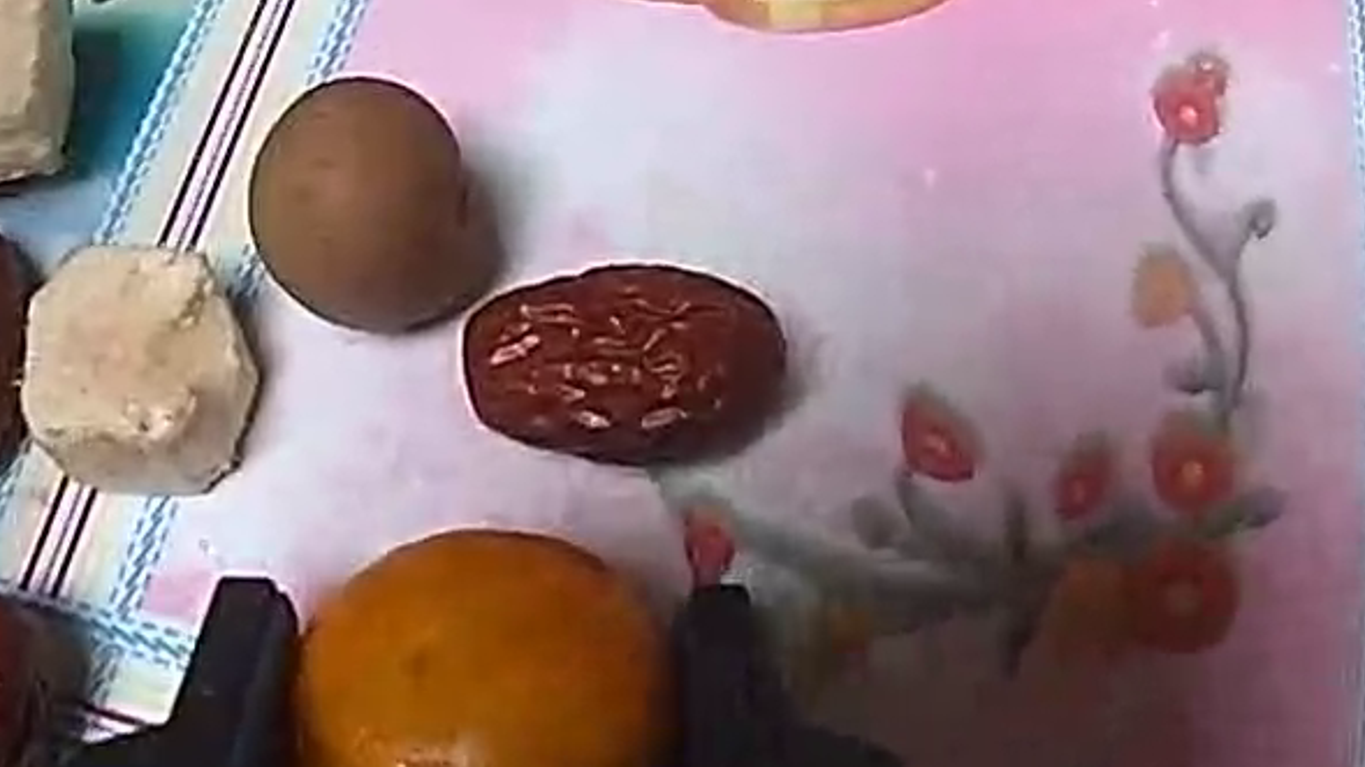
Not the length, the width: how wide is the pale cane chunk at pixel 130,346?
0.9 inches

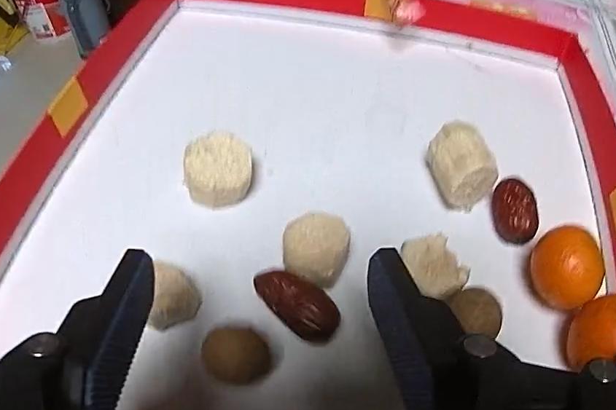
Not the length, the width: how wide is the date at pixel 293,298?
0.6 inches

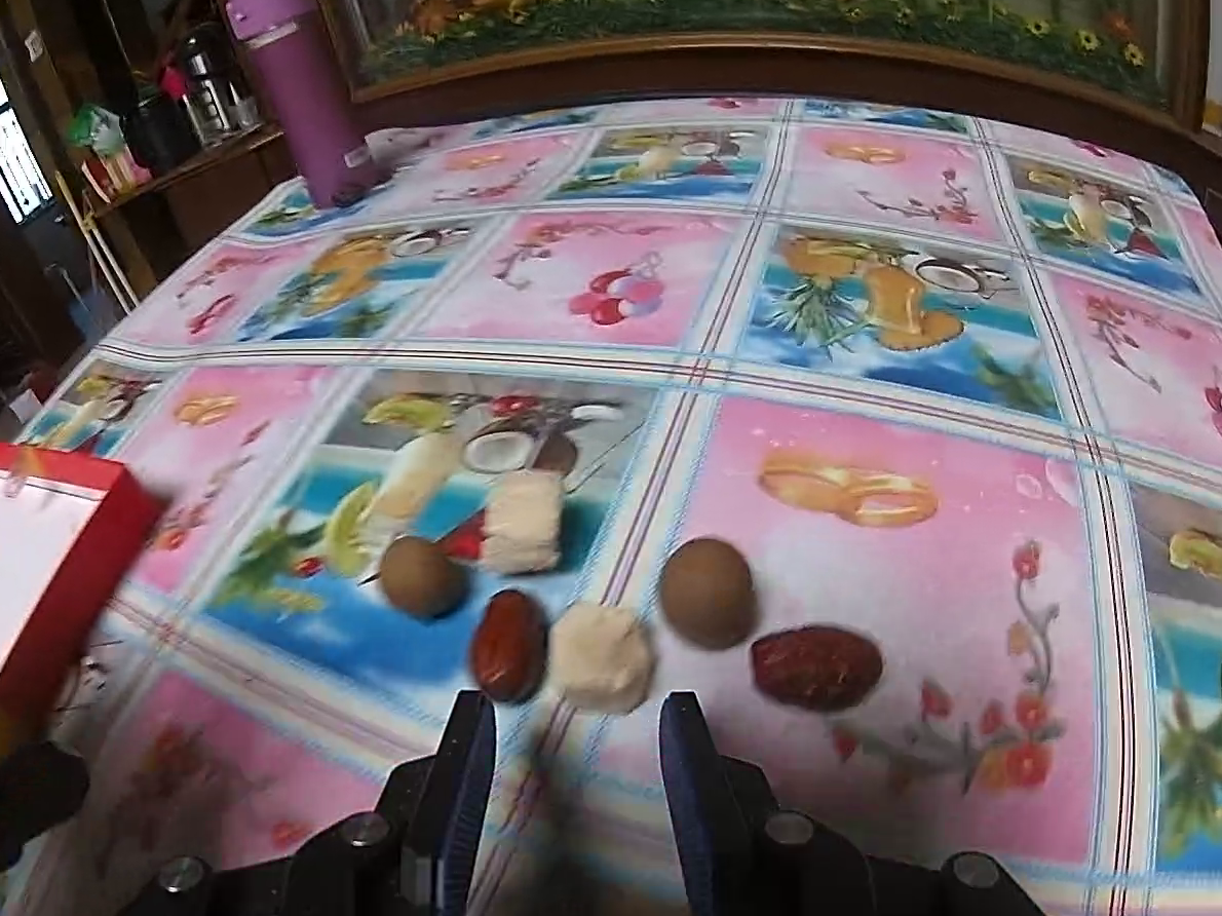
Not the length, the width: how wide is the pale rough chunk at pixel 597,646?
0.9 inches

